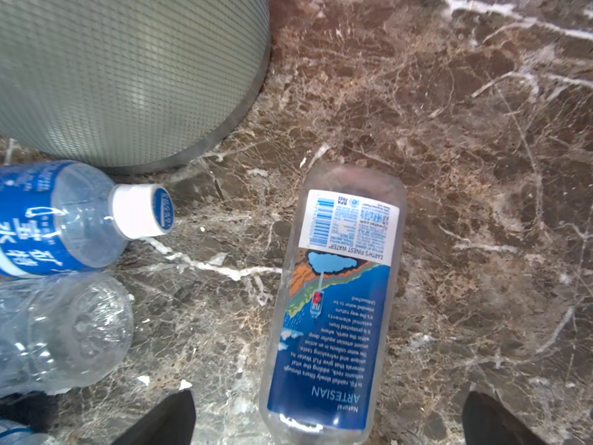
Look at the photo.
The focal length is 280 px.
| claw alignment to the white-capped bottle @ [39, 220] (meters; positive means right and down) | -0.147, -0.036 |
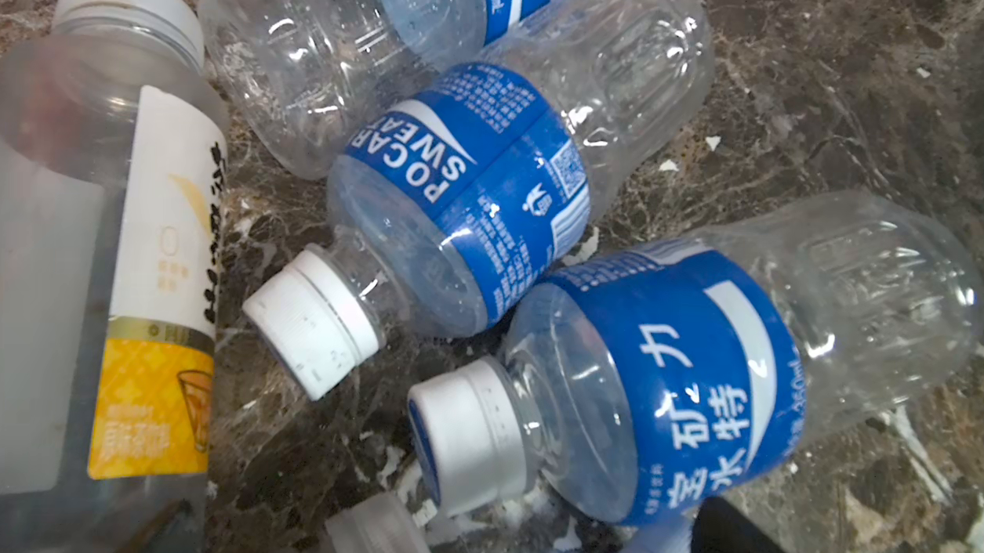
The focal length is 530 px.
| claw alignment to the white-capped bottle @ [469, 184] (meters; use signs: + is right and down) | 0.008, -0.039 |
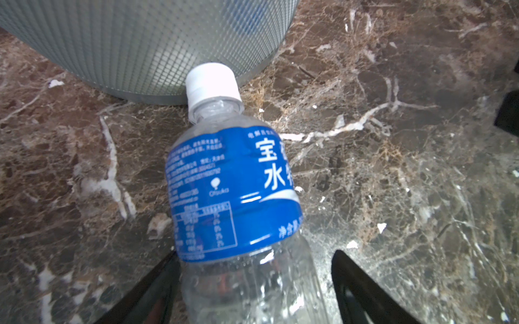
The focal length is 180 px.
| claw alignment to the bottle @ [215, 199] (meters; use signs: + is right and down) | -0.014, -0.043 |
